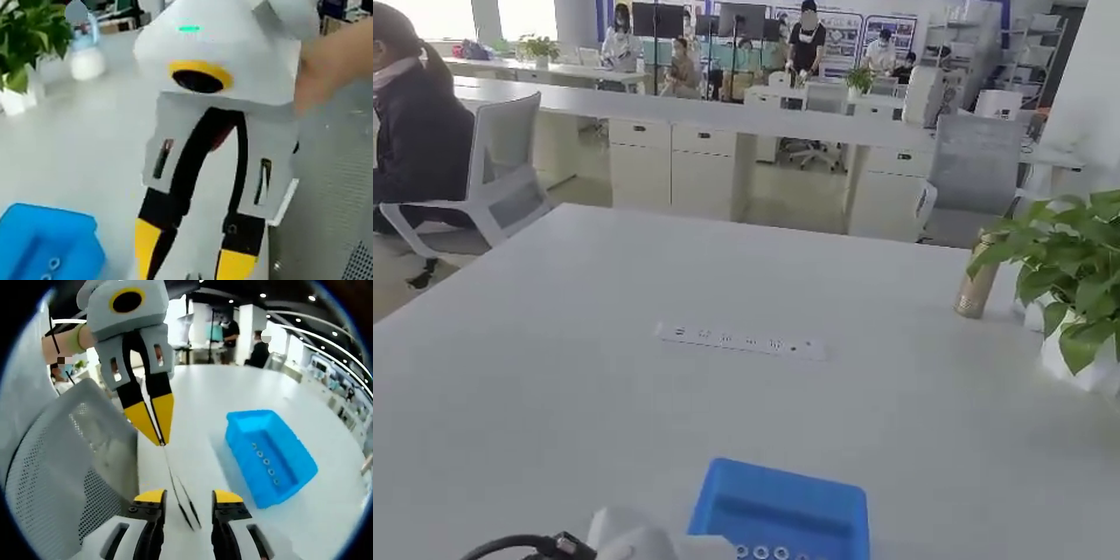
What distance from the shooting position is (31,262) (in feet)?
0.746

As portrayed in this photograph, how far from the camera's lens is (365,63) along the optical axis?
0.564 feet

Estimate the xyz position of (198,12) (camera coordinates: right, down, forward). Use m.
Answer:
(0.004, -0.052, 0.096)

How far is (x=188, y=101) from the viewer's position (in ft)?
0.533

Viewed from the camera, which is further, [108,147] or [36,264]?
[108,147]

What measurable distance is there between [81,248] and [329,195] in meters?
0.247

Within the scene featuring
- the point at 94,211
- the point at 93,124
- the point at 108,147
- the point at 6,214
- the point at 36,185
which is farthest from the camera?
the point at 93,124

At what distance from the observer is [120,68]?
2.559 feet

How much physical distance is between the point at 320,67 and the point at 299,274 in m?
0.189

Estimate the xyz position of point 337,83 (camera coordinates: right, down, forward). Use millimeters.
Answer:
(109, -50, 170)

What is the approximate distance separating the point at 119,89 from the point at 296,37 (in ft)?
1.797

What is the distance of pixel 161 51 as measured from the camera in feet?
0.334

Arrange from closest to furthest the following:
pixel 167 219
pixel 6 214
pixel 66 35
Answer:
1. pixel 167 219
2. pixel 6 214
3. pixel 66 35

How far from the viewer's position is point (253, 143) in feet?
0.474

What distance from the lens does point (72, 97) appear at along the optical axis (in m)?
0.632

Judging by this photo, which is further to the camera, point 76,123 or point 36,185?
point 76,123

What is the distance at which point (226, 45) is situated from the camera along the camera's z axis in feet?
0.307

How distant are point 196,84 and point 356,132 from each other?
0.204 m

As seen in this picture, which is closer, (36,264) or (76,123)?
(36,264)

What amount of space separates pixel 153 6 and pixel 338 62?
6.166m

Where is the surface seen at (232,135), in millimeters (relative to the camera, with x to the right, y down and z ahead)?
(69, -8, 398)

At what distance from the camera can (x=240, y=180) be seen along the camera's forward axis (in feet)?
0.477

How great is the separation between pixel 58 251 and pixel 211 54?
25.0 centimetres
